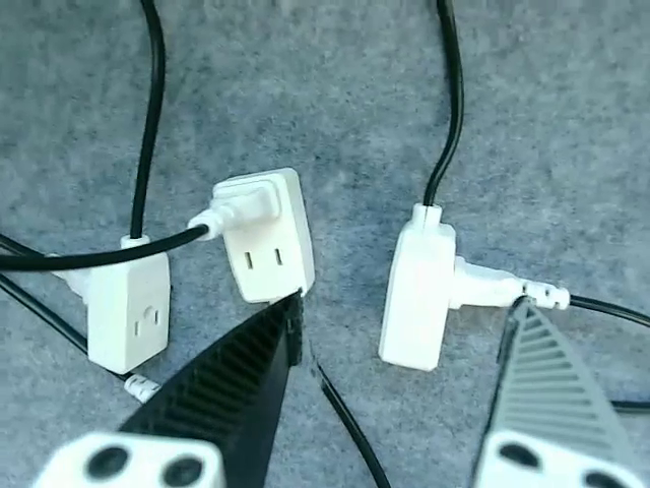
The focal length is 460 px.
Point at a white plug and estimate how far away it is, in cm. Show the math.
Pixel: (498, 290)
Opposite edges: (454, 282), (569, 299)
Size in pixels = √((569 - 454)² + (299 - 282)²) = 116 px
Actual size ≈ 3.9 cm
Distance from the camera = focal length · actual size / size in pixels = 460 · 3.9 / 116 = 15.5 cm
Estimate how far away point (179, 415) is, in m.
0.086
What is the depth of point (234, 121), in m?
0.178
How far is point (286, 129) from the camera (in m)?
0.175
